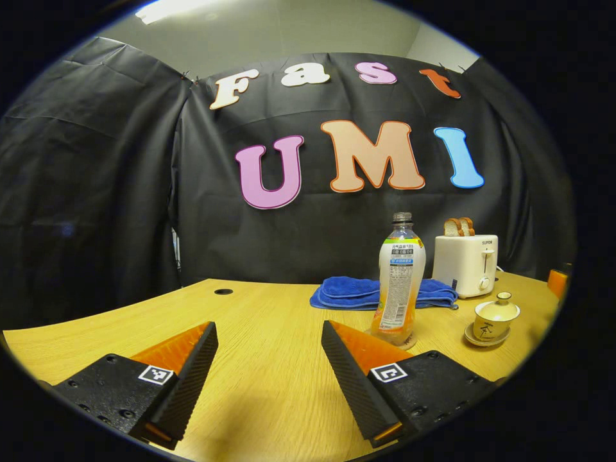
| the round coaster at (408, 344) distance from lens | 25.8 centimeters |
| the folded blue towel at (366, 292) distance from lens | 49.1 centimeters |
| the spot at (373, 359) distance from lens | 8.8 centimeters |
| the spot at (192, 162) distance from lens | 77.0 centimeters |
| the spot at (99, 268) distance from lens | 39.4 centimeters |
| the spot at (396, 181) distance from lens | 71.9 centimeters |
